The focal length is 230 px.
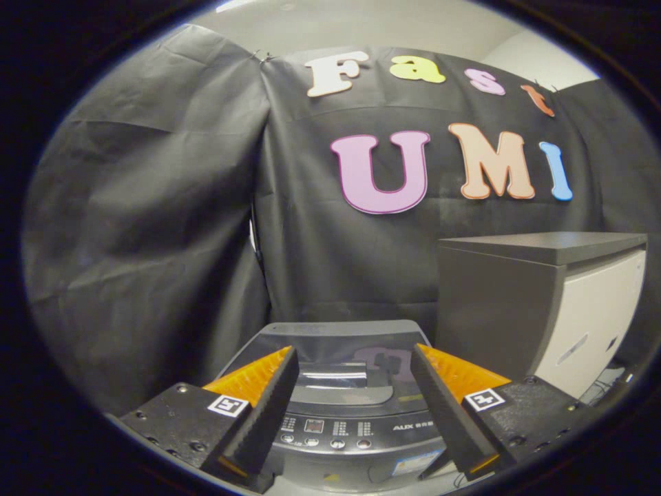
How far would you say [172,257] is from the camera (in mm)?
355

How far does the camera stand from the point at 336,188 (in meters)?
0.544

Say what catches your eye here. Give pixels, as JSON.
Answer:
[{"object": "grey cabinet", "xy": [530, 302]}, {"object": "washing machine", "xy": [352, 412]}]

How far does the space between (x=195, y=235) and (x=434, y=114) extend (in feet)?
2.258

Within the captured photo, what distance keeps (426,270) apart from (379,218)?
187mm

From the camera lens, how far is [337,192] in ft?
1.785

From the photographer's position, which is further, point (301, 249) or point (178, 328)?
point (301, 249)

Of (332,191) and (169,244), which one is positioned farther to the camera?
(332,191)

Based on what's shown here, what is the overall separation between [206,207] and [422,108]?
62.4cm

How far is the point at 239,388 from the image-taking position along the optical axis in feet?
0.271

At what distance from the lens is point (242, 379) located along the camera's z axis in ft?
0.303

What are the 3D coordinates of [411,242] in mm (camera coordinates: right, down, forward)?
(192, -17, 515)

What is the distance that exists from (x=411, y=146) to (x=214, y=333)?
682 mm

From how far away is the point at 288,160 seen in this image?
54.9 cm

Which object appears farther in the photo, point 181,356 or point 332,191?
point 332,191

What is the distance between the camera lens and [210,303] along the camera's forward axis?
0.426 metres

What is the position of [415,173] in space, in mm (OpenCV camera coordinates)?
(202, -211, 496)

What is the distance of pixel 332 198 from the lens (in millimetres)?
547
